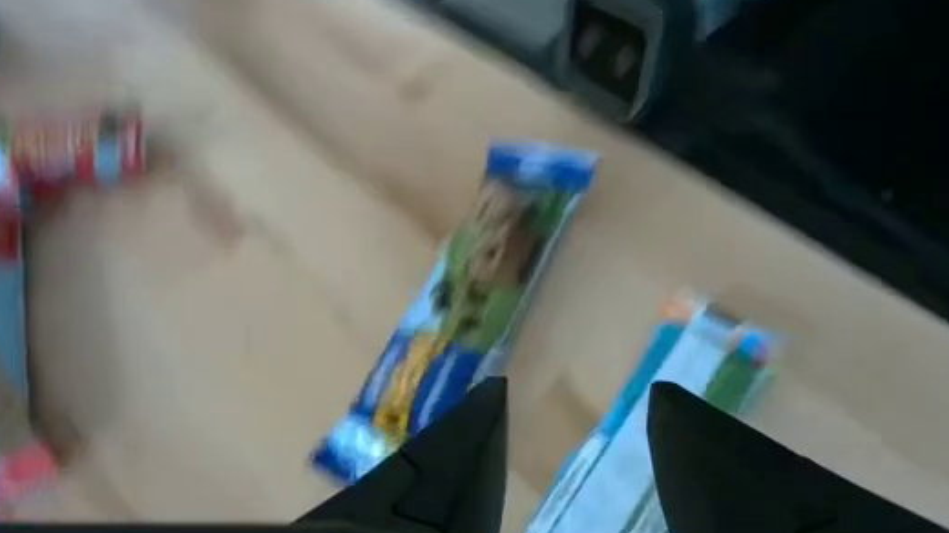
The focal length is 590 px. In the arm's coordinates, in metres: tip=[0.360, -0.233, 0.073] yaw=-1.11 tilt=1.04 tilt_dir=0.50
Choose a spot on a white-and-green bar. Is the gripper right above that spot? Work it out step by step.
White-and-green bar: pixel (606, 495)
Going straight down, the gripper lands at: (591, 509)
Gap right in the image ~ 0.004 m
Gap up in the image ~ 0.004 m
Image right, in the arm's axes = (cos(yaw), sin(yaw)) = (cos(-1.11), sin(-1.11)) = (0.445, -0.896)
Image up, in the arm's axes = (-sin(yaw), cos(yaw)) = (0.896, 0.445)
Move = gap right * image right + gap up * image up = 0.004 * (0.445, -0.896) + 0.004 * (0.896, 0.445) = (0.005, -0.002) m
New position = tip + move = (0.360, -0.233) + (0.005, -0.002) = (0.365, -0.235) m
Length of the move = sqrt(0.005**2 + (-0.002)**2) = 0.005 m
Lined up (within 0.02 m)? 0.005 < 0.02, so yes
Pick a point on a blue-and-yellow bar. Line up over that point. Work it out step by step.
Blue-and-yellow bar: pixel (468, 303)
Going straight down, the gripper lands at: (591, 509)
Gap right in the image ~ -0.034 m
Gap up in the image ~ 0.064 m
Image right, in the arm's axes = (cos(yaw), sin(yaw)) = (cos(-1.11), sin(-1.11)) = (0.445, -0.896)
Image up, in the arm's axes = (-sin(yaw), cos(yaw)) = (0.896, 0.445)
Move = gap right * image right + gap up * image up = -0.034 * (0.445, -0.896) + 0.064 * (0.896, 0.445) = (0.042, 0.059) m
New position = tip + move = (0.360, -0.233) + (0.042, 0.059) = (0.402, -0.174) m
Length of the move = sqrt(0.042**2 + 0.059**2) = 0.072 m
Lined up before the move (within 0.02 m)? 0.072 >= 0.02, so no
